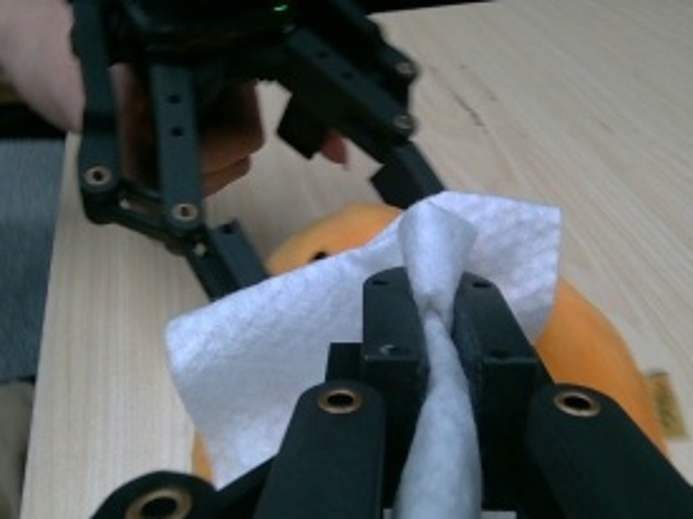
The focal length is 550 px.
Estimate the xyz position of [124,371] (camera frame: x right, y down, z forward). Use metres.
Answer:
(-0.093, 0.047, 0.233)

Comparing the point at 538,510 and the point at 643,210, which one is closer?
the point at 538,510

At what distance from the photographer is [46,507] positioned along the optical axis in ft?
0.634

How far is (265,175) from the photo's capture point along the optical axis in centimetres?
33.1

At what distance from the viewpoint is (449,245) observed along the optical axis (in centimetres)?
9.6

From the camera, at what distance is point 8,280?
48.69 inches

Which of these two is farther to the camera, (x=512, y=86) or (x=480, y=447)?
(x=512, y=86)

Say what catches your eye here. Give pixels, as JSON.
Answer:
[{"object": "white tissue", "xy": [275, 348]}]

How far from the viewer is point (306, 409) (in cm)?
6.7

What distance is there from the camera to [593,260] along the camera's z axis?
0.273 metres

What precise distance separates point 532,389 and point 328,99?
0.432 ft

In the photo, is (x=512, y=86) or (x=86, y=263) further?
(x=512, y=86)

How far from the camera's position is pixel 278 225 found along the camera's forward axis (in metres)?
0.299

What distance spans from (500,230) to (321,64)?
0.092 meters

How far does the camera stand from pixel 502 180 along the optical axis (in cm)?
32.3

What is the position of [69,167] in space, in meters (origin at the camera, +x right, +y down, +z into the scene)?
(-0.167, -0.055, 0.339)

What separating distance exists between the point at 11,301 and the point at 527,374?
134.4cm

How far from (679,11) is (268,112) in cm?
41.3
